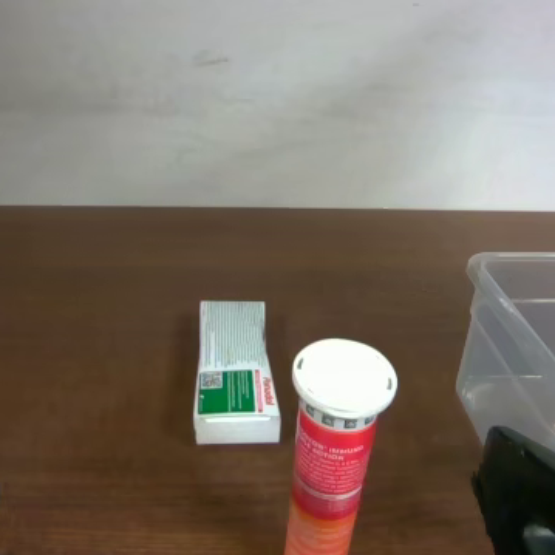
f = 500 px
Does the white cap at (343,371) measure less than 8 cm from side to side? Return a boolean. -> True
